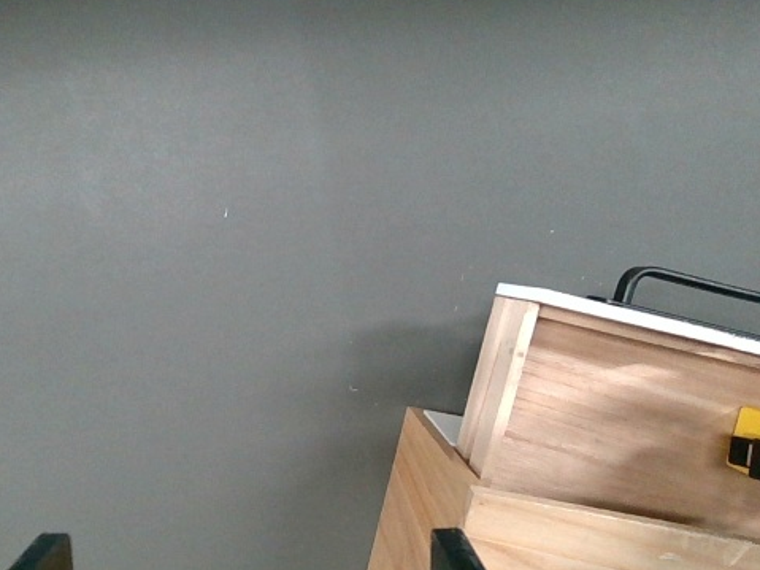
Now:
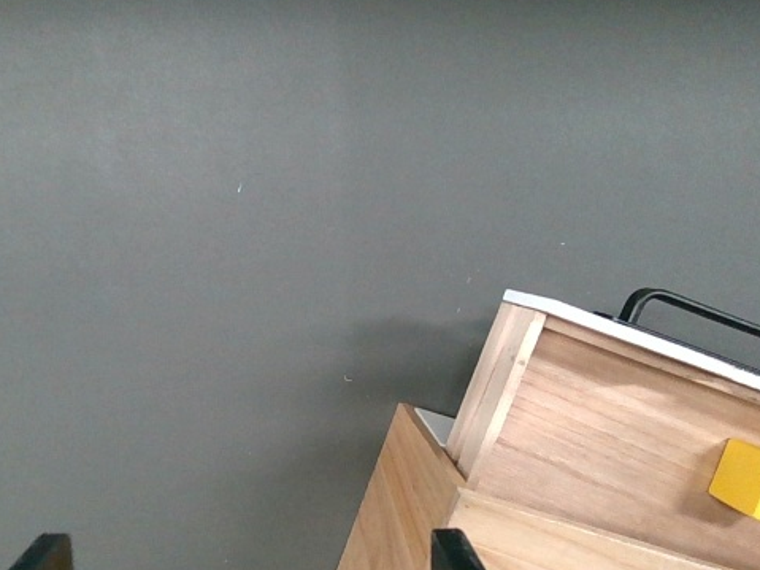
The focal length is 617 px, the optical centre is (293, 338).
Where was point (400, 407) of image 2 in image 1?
[409, 411]
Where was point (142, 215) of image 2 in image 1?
[133, 249]
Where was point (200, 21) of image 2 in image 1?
[170, 55]
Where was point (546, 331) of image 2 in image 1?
[542, 320]
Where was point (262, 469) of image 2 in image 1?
[279, 487]
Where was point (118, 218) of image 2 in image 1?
[110, 255]
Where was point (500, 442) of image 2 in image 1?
[509, 435]
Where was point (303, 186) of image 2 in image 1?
[288, 204]
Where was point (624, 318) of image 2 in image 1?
[618, 299]
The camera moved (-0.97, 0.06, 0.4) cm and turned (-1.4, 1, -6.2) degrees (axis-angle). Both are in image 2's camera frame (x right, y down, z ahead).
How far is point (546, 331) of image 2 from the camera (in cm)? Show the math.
Match in image 1: (542, 320)
Lens distortion: small
Corrected for the turn = (542, 320) rotated by (1.4, -1, 6.2) degrees = (531, 331)
Parallax in x = 531 - 546 = -15 px
Pixels from centre = 531 - 293 = 238 px
Depth = (focal length * move right - pixels from centre * move ahead) / parallax = (617 * (-0.97) - 238 * 0.4) / (-15) = (-598.49 - 95.2) / (-15) = -693.69 / (-15) = 46.2 cm
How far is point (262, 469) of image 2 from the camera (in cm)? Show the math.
Match in image 1: (279, 487)
Lens distortion: small
Corrected for the turn = (279, 487) rotated by (1.4, -1, 6.2) degrees = (253, 468)
Parallax in x = 253 - 262 = -9 px, too small to triangulate
Depth: about 61.6 cm
